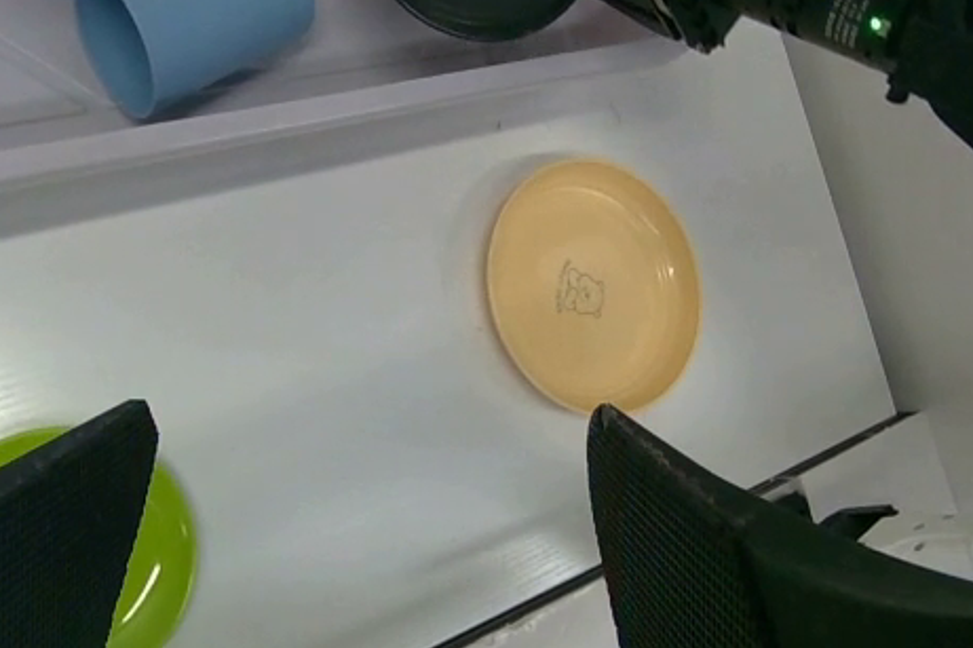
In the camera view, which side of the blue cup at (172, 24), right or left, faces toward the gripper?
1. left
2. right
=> 2
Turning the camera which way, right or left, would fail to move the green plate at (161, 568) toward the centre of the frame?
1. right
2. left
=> 1
